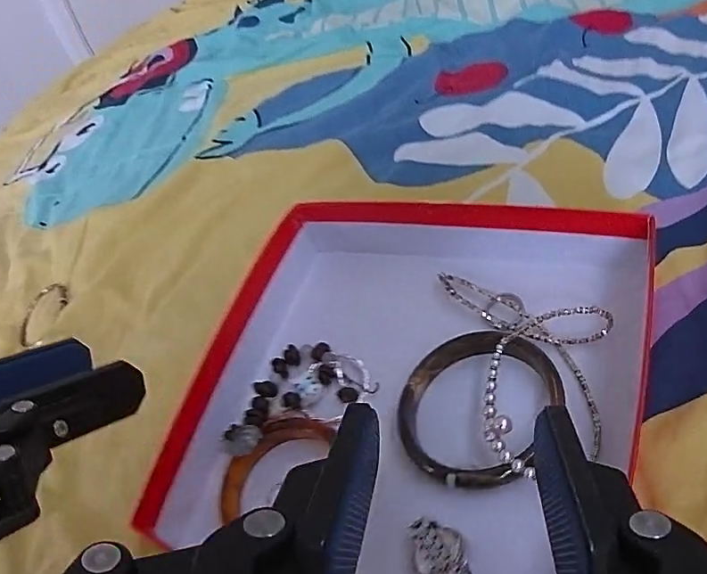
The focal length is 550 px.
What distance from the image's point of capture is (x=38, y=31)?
199.7 centimetres

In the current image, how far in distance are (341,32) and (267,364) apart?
0.441 meters

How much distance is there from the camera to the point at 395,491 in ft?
0.748

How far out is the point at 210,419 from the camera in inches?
10.76

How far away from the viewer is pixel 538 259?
0.889ft

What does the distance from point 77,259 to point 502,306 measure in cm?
39.6

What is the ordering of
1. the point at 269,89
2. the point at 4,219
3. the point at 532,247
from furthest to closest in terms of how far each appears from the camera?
the point at 4,219, the point at 269,89, the point at 532,247

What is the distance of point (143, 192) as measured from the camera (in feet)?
1.640

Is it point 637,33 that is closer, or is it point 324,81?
point 637,33

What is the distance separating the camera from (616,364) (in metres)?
0.218

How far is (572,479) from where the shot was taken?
0.086 metres

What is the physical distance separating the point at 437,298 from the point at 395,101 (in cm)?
22.1

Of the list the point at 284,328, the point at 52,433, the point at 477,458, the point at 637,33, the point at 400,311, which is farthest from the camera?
the point at 637,33

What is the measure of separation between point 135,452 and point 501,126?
313 millimetres

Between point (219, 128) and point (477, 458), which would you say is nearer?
point (477, 458)

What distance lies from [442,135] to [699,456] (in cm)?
27.5

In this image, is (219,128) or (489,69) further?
(219,128)

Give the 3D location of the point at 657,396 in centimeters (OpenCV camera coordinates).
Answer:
(12.7, 4.7, 20.4)

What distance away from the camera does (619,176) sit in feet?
0.955

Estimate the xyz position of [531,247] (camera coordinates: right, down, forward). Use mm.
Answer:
(90, -20, 268)

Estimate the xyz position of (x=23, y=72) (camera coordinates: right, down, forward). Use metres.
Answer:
(-1.470, -0.888, 1.939)

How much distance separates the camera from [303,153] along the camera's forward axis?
1.389 ft

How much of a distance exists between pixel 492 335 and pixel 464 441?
0.053m
